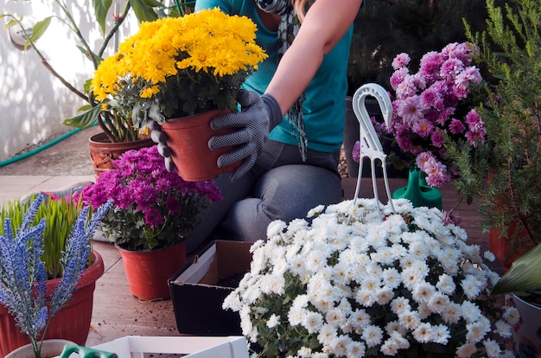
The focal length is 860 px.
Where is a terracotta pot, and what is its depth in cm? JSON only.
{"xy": [196, 146], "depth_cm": 150.7}
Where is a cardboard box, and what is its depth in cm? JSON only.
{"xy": [207, 291], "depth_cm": 151.2}
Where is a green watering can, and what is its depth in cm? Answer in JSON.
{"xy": [419, 191], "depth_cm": 191.1}
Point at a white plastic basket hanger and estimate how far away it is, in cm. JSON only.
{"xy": [371, 135], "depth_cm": 134.2}
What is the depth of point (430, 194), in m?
1.93
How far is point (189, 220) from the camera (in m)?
1.73
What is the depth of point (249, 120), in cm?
151.9
